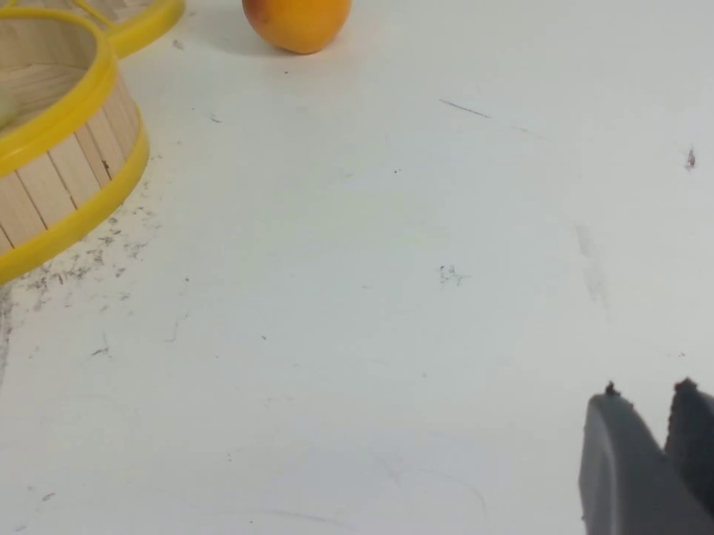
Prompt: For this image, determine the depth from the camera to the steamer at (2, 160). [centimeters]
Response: 32.8

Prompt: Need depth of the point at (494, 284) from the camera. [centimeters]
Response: 30.5

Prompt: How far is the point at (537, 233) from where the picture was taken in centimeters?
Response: 32.5

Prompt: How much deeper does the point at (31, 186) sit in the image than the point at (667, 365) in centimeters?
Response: 8.4

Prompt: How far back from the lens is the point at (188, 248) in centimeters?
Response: 35.6

